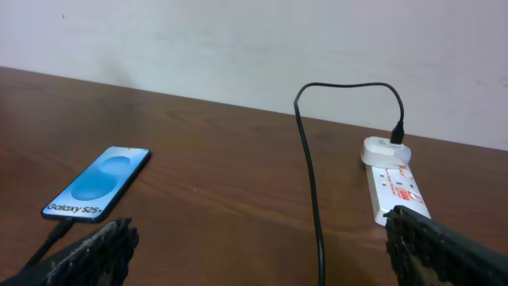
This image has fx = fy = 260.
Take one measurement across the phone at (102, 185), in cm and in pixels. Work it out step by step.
Real size ≈ 15.2 cm
Endpoints: (67, 219), (143, 148)
Apparent size = √((143 − 67)² + (219 − 148)²) = 104 px
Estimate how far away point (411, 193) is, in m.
0.348
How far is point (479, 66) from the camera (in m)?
0.488
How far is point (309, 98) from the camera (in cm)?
59.2
